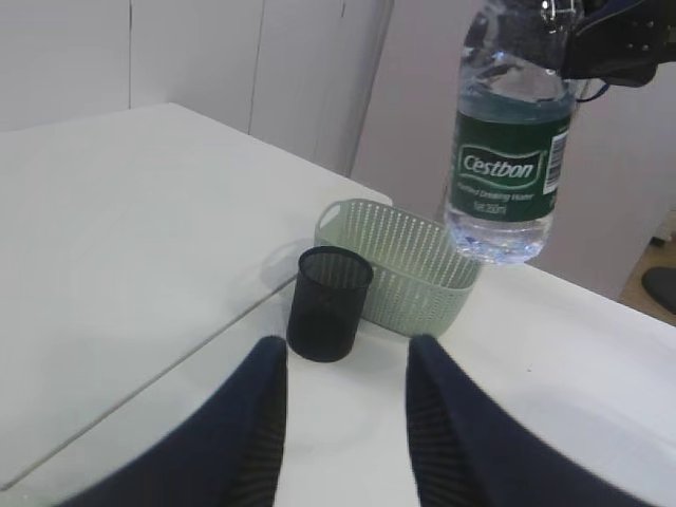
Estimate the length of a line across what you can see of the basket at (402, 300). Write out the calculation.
True span ≈ 19.3 cm
Opposite edges: (314, 234), (465, 298)
Span in pixels = √((465 − 314)² + (298 − 234)²) = 164 px
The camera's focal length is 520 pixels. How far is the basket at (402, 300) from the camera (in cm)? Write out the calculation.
Depth = focal length × true span / span in pixels = 520 × 19.3 / 164 = 61.2 cm
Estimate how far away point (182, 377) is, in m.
0.52
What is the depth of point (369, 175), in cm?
209.2
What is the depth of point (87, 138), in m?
0.95
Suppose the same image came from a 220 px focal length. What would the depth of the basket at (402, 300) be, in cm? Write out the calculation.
Depth = focal length × true span / span in pixels = 220 × 19.3 / 164 = 25.9 cm
